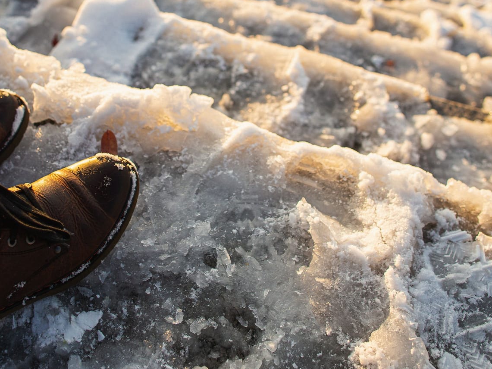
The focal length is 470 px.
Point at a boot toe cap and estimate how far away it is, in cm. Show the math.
Pixel: (111, 182)
Edge pixels: (92, 157), (131, 210)
Apparent size = sqrt((131 - 92)**2 + (210 - 157)**2) = 66 px
Real size ~ 6.4 cm
Depth = focal length * real size / apparent size = 470 * 6.4 / 66 = 45.6 cm
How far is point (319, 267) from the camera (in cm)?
45.2
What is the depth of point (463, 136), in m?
0.685
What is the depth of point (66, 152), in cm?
54.2
